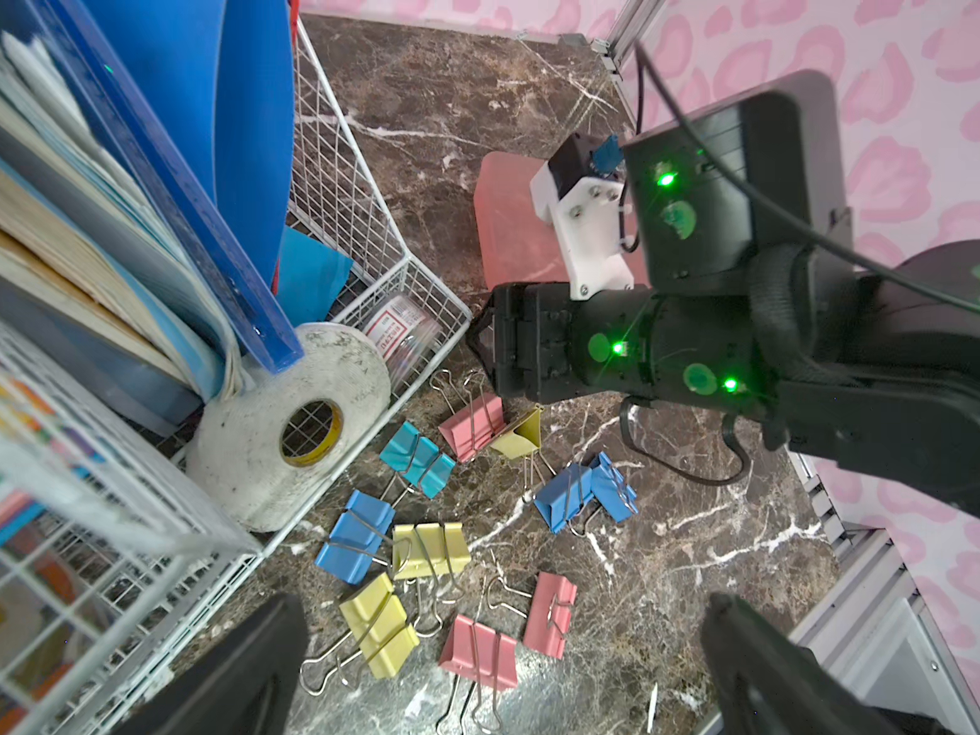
<question>Which way, left or right in the camera view, would the tape roll need to slide to close the horizontal gap with the pink clip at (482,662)?</question>
<answer>Right.</answer>
<question>If objects in the photo were listed from top to bottom, which of the pink clip or the tape roll would come earlier?</question>
<answer>The tape roll.</answer>
<question>When the tape roll is spotted after the pink clip during a straight side-to-side glance across the photo, toward which side, right or left, is the glance moving?</question>
<answer>Left.</answer>
<question>Turn the image a quarter turn counterclockwise. Which of the pink clip or the tape roll would then be further right?</question>
<answer>The pink clip.</answer>
